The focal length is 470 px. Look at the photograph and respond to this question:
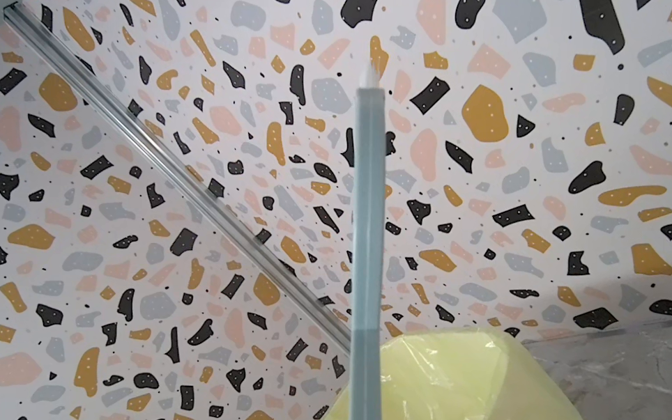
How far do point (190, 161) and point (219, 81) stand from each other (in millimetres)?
222

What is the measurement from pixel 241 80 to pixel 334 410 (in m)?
0.492

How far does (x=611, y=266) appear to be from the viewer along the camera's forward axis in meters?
0.578

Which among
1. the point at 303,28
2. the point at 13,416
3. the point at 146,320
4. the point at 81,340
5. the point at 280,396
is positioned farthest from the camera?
the point at 280,396

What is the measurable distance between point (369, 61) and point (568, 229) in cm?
31.7

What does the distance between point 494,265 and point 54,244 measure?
738mm

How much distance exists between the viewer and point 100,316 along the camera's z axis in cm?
83.5

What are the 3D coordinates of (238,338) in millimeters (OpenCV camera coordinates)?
(-195, 248, 934)

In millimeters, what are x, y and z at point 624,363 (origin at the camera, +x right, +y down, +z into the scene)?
(361, 180, 546)

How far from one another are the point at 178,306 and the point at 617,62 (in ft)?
2.571

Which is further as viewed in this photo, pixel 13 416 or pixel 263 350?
pixel 263 350

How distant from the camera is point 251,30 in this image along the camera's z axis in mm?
682

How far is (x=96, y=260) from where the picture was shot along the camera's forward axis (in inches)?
33.96

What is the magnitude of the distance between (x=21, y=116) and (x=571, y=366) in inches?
38.30

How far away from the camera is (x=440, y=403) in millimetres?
427

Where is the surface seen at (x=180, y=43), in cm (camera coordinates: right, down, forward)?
(-23.1, -22.6, 76.9)

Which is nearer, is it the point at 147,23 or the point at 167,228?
the point at 147,23

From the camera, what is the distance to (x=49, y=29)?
919mm

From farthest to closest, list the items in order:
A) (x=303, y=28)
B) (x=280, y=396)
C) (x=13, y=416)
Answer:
(x=280, y=396), (x=13, y=416), (x=303, y=28)

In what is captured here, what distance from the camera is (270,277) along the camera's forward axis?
3.286ft

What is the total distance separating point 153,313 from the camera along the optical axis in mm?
876

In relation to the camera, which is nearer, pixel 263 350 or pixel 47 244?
pixel 47 244

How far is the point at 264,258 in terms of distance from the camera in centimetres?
99.1
